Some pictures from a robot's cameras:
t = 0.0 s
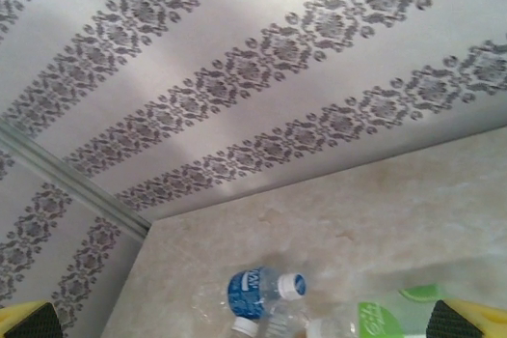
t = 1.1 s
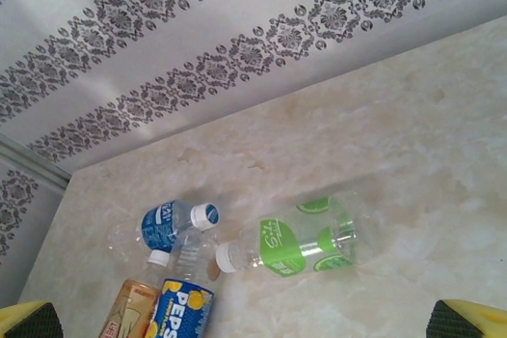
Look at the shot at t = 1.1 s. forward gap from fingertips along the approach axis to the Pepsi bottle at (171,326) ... 203mm
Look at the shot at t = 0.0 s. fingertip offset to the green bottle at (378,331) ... right 117mm / down 190mm / forward 165mm
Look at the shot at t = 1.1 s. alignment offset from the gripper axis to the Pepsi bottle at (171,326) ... left 71mm / down 224mm
